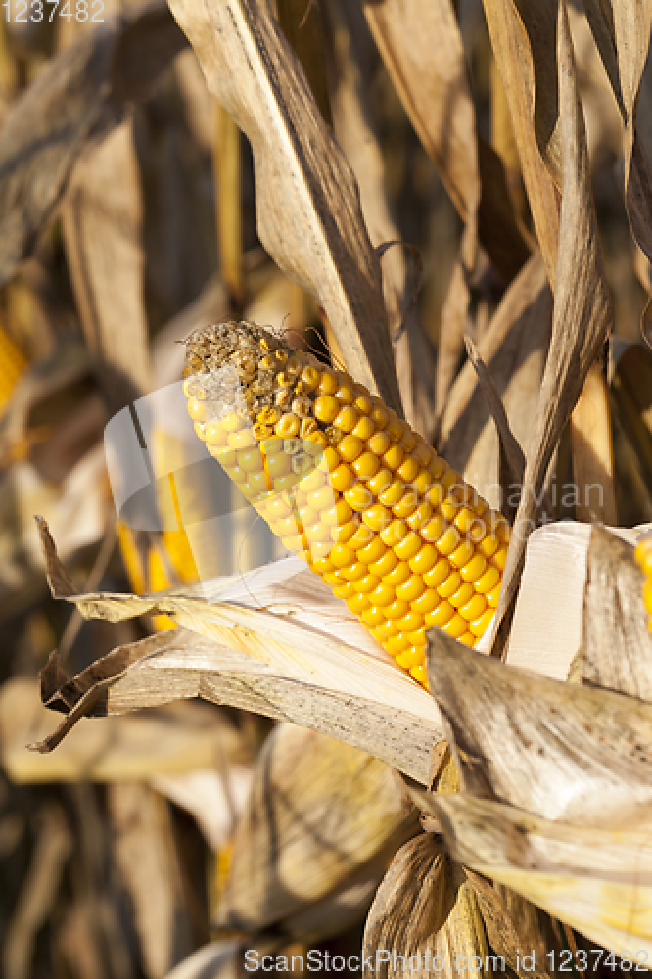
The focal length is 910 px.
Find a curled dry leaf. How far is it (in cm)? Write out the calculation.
Position in the image: (255, 668)
Endpoints: (55, 594), (431, 699)
Size in pixels = sqrt((431 - 55)^2 + (699 - 594)^2) = 390 px
Physical size ≈ 13.2 cm
Distance = focal length * physical size / size in pixels = 910 * 13.2 / 390 = 30.8 cm
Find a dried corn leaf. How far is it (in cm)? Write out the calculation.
Position in the image: (570, 292)
Endpoints: (500, 639), (564, 10)
Size in pixels = sqrt((564 - 500)^2 + (639 - 10)^2) = 632 px
Physical size ≈ 18.6 cm
Distance = focal length * physical size / size in pixels = 910 * 18.6 / 632 = 26.8 cm
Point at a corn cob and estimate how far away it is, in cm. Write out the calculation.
Position in the image: (349, 488)
Endpoints: (196, 331), (482, 633)
Size in pixels = sqrt((482 - 196)^2 + (633 - 331)^2) = 416 px
Physical size ≈ 12.4 cm
Distance = focal length * physical size / size in pixels = 910 * 12.4 / 416 = 27.1 cm
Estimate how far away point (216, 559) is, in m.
0.310
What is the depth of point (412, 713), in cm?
29.6
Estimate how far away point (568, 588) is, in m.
0.258
